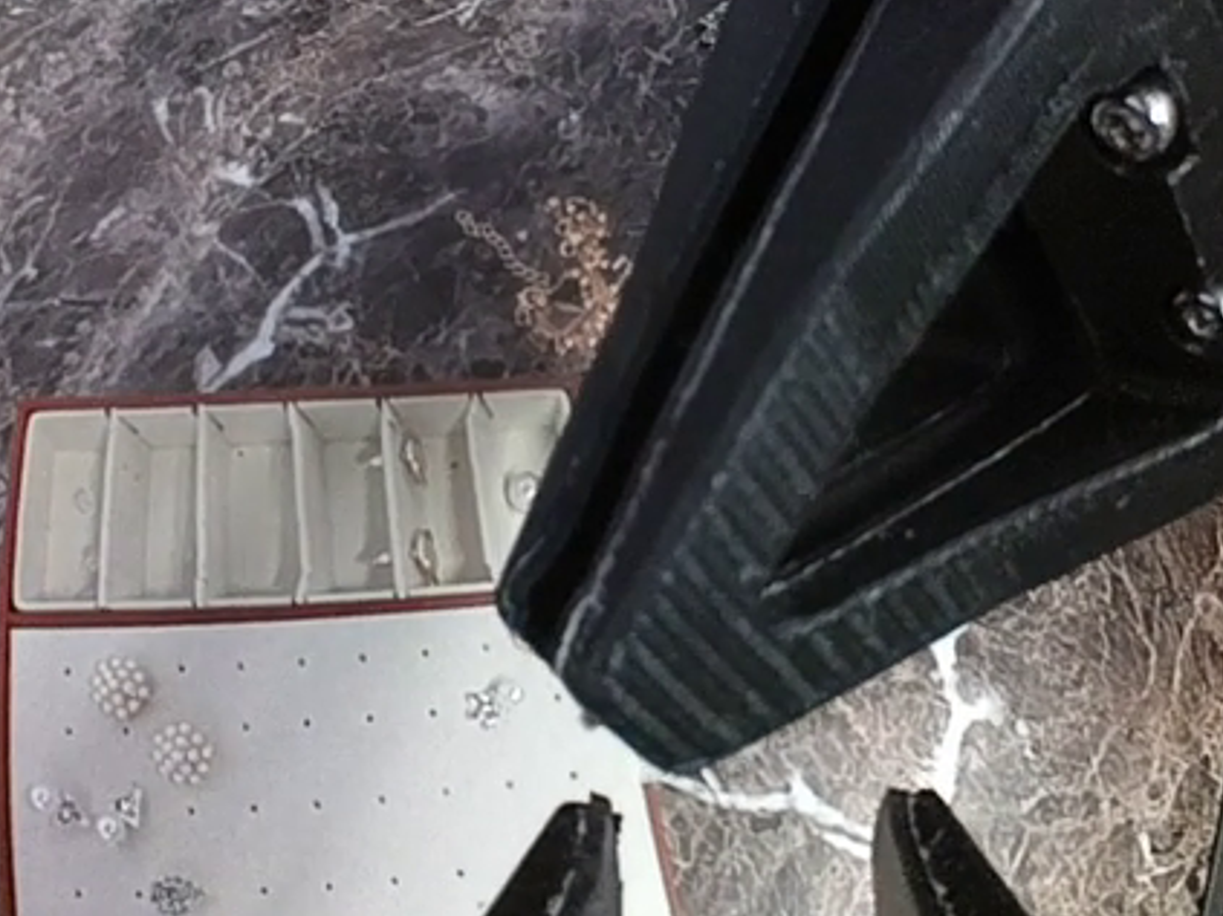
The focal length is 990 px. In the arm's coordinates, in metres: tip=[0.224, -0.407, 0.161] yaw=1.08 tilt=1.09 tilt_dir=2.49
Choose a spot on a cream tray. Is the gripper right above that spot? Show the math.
Cream tray: at (261, 772)
Going straight down, the gripper lands at: (570, 903)
Offset right in the image: about -0.073 m
Offset up in the image: about 0.020 m
Image right, in the arm's axes = (cos(yaw), sin(yaw)) = (cos(1.08), sin(1.08)) = (0.471, 0.882)
Image up, in the arm's axes = (-sin(yaw), cos(yaw)) = (-0.882, 0.471)
Move = offset right * image right + offset up * image up = -0.073 * (0.471, 0.882) + 0.020 * (-0.882, 0.471) = (-0.052, -0.055) m
Goal = tip + move = (0.224, -0.407) + (-0.052, -0.055) = (0.172, -0.462) m
Length of the move = sqrt((-0.052)^2 + (-0.055)^2) = 0.076 m
Lined up (within 0.02 m)? 0.076 >= 0.02, so no
